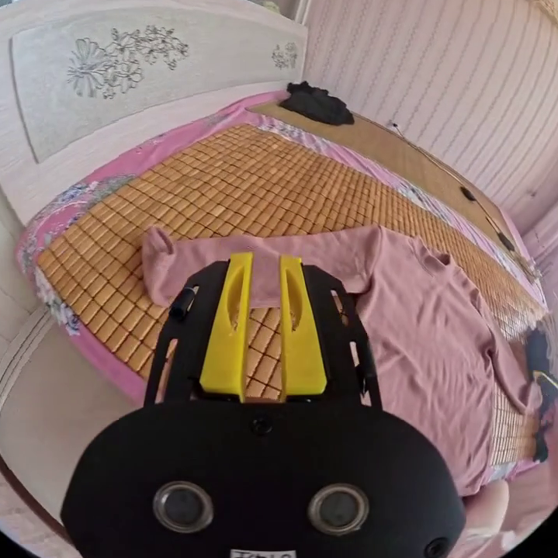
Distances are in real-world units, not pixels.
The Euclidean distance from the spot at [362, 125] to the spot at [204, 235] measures 1.424 m.
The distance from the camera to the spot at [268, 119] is 0.859 m.
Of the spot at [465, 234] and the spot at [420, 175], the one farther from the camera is the spot at [420, 175].
